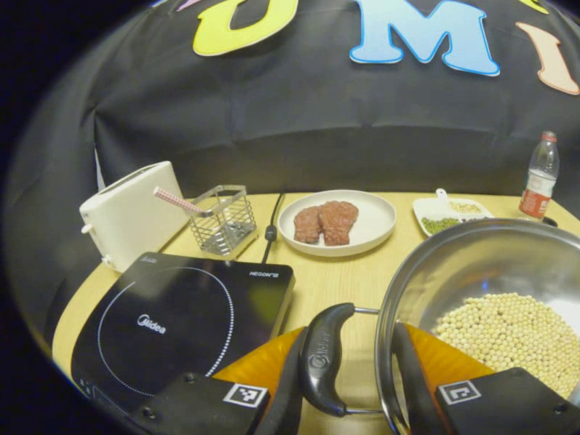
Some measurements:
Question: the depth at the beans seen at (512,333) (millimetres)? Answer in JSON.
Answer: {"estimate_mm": 116}

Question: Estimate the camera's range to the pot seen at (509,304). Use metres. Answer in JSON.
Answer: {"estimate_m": 0.145}

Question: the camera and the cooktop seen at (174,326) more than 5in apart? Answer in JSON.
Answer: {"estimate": true}

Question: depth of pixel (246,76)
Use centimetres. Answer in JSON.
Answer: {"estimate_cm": 47.6}

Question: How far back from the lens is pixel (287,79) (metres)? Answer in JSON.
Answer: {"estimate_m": 0.464}

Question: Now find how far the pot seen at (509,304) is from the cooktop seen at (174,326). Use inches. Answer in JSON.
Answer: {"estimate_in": 14.4}

